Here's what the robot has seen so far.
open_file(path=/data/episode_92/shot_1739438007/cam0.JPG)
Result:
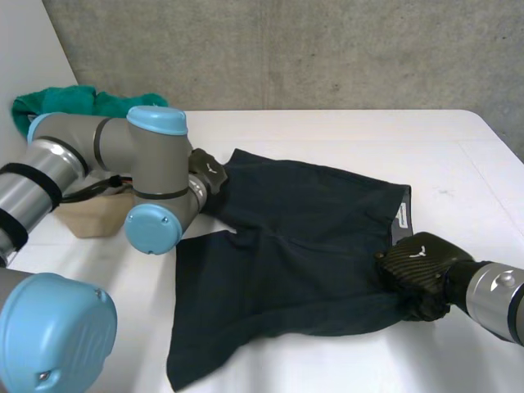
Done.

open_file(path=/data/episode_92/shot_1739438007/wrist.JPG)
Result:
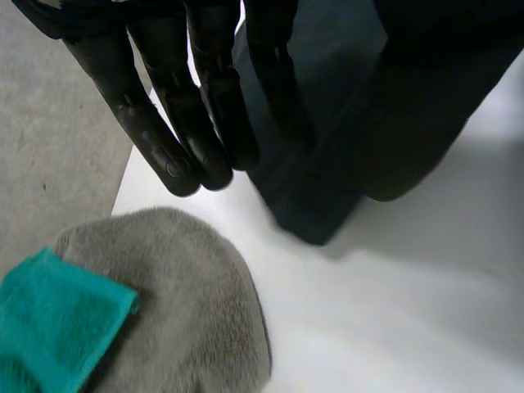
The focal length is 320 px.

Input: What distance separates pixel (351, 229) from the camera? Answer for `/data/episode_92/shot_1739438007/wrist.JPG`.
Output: Roughly 7.1 inches.
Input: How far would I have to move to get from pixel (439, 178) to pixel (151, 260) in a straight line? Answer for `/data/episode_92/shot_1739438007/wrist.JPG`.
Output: Close to 9.2 inches.
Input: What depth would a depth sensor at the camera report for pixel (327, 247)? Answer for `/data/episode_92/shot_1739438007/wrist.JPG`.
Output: Roughly 7.4 inches.
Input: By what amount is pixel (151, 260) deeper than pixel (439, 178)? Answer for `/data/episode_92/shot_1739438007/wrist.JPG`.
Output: 5.0 inches farther.
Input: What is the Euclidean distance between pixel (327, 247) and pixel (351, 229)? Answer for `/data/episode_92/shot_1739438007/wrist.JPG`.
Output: Roughly 0.7 inches in a straight line.
